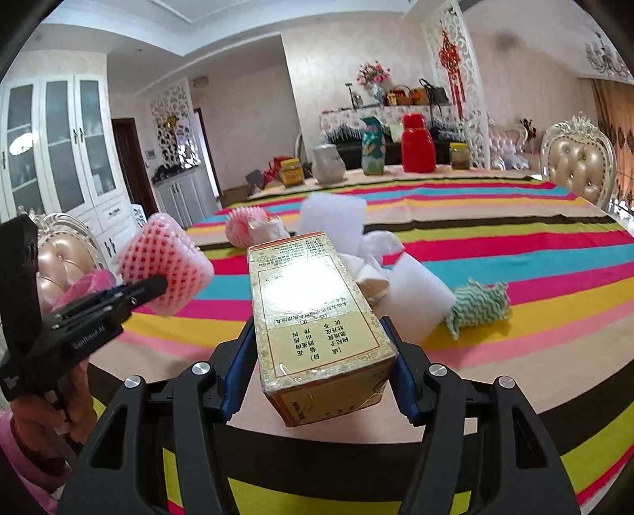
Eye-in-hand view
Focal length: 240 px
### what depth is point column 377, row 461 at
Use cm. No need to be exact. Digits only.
11

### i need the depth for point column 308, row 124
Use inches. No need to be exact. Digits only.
100

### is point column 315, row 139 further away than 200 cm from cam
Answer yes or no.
yes

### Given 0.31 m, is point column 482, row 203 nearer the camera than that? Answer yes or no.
no

